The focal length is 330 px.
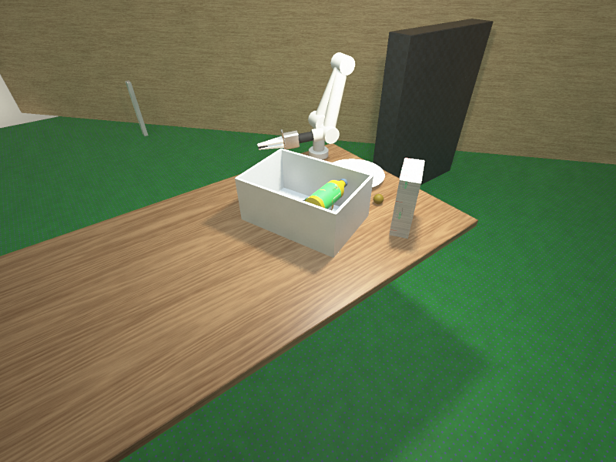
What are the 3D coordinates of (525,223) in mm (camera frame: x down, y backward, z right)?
(-54, -2450, 1591)

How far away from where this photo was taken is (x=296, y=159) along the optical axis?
124.9cm

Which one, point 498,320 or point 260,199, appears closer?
point 260,199

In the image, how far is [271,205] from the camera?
1.077 metres

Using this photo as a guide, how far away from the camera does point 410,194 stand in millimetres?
1016

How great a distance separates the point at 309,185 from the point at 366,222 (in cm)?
26.9

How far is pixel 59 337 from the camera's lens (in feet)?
2.750

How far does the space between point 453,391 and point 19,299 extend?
1659mm

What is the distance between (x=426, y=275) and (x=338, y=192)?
4.041 feet

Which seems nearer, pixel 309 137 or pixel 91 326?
pixel 91 326

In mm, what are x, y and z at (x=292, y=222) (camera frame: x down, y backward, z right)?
(-26, -1067, -48)

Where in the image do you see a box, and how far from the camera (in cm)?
(406, 197), 102.7 cm

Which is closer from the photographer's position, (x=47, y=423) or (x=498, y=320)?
(x=47, y=423)

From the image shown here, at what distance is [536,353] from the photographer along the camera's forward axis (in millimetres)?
1650

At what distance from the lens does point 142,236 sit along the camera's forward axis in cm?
114.3

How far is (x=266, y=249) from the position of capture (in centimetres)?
108.4

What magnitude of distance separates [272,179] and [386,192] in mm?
457

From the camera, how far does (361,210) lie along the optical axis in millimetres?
1131

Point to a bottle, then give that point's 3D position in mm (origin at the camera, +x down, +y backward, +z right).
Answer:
[328, 194], at (-114, -1044, 64)
